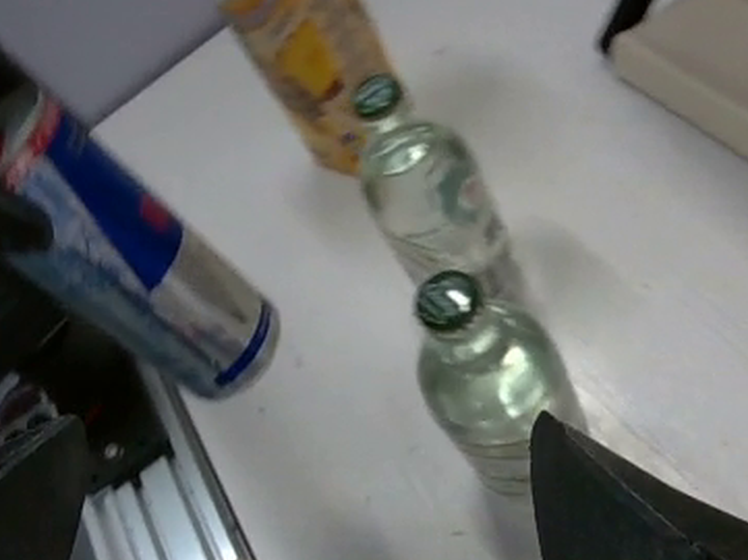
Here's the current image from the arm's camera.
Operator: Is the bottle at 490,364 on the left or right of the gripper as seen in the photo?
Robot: Right
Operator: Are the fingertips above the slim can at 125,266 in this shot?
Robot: No
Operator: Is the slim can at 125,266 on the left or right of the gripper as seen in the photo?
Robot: Left
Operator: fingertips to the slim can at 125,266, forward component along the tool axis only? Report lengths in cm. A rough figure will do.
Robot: Around 12 cm
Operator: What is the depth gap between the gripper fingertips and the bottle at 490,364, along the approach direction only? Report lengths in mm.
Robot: Around 122 mm
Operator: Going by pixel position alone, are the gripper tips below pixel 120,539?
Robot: No
